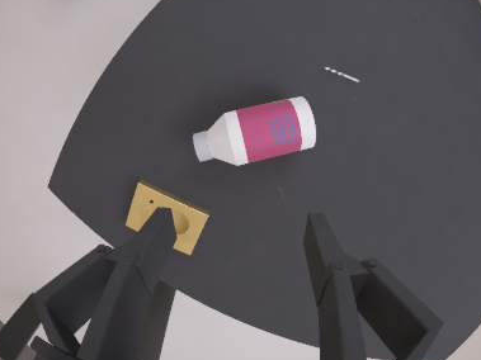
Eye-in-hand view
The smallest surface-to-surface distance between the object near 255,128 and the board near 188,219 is 2.5 inches.
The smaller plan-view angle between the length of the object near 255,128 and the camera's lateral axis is 14°.
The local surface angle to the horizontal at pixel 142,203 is 0°.
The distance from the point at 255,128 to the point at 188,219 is 5.6 inches.
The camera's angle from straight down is 16°.
